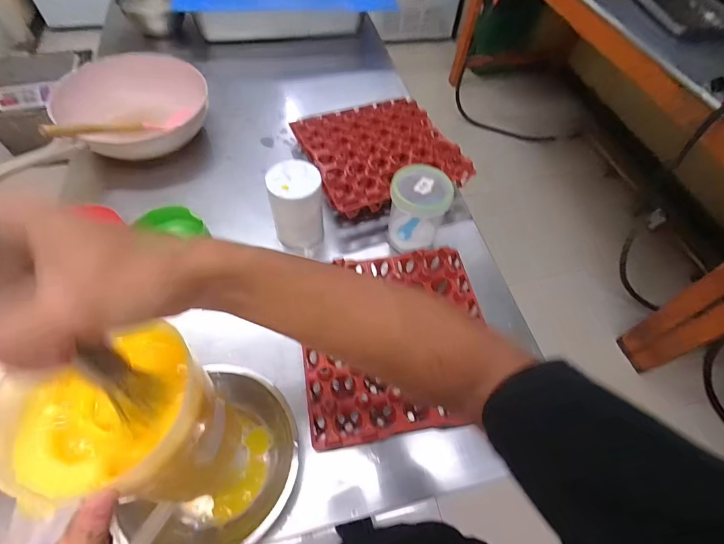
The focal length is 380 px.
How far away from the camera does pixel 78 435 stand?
0.278 m

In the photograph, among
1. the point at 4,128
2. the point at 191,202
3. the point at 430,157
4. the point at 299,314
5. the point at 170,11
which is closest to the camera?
the point at 299,314

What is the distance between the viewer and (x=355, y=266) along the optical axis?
64.9 centimetres

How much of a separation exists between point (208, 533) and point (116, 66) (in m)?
0.911

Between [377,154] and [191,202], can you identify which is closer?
[377,154]

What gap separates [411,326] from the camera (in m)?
0.250

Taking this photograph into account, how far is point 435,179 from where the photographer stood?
63.6 cm

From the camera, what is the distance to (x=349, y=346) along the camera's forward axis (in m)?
0.246

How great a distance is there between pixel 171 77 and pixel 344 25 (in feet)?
1.783

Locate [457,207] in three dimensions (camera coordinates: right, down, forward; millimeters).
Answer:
(200, -135, 800)

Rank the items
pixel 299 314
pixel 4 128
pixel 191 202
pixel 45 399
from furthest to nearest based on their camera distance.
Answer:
pixel 4 128
pixel 191 202
pixel 45 399
pixel 299 314

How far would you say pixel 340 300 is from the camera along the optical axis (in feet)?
0.774

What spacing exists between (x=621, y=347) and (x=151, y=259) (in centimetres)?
204.1

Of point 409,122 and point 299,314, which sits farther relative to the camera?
point 409,122

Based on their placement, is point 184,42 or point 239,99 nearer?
point 239,99

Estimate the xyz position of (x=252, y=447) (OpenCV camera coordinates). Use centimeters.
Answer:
(-14.9, 23.9, 51.8)

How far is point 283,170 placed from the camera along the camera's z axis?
63.4 cm

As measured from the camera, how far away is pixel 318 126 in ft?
2.695

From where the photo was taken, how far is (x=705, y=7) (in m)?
1.525

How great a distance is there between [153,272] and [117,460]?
0.591ft

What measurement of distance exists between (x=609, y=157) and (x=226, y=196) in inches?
92.06

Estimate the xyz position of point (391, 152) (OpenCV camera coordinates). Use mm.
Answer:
(59, -242, 772)

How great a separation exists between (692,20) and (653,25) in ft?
0.892
